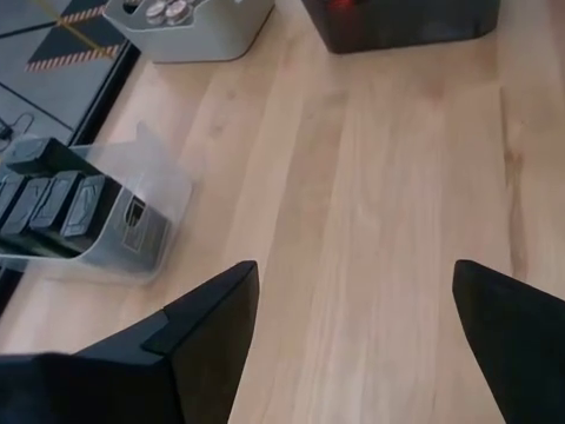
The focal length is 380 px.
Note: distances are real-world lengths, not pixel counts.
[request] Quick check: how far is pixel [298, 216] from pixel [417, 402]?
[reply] Roughly 17.2 centimeters in a straight line.
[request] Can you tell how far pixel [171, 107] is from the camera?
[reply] 49.9 centimeters or so.
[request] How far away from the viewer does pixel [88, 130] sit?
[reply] Depth: 53.0 centimeters.
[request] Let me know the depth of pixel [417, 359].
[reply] It's 24.2 centimeters away.
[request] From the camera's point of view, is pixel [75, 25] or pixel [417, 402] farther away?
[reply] Pixel [75, 25].
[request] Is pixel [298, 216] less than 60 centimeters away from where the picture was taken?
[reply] yes
